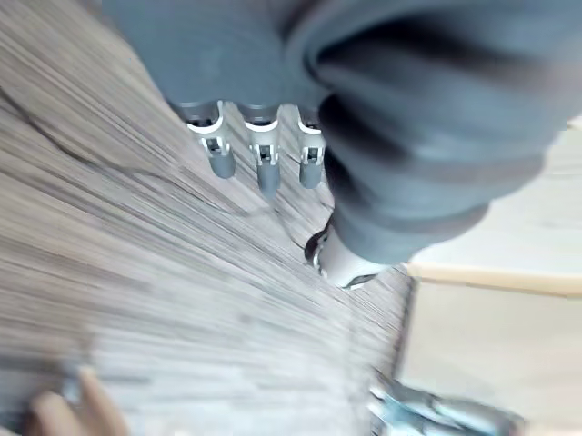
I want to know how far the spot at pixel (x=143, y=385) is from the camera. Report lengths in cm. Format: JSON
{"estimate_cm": 65.3}
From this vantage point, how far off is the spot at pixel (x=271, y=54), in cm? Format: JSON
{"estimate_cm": 6.3}
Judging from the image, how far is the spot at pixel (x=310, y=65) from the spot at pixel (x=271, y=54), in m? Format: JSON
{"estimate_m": 0.010}
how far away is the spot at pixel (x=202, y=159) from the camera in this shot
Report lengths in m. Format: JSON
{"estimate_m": 0.733}
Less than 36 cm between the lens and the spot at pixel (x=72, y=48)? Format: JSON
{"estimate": false}
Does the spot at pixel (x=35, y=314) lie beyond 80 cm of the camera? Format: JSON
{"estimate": false}
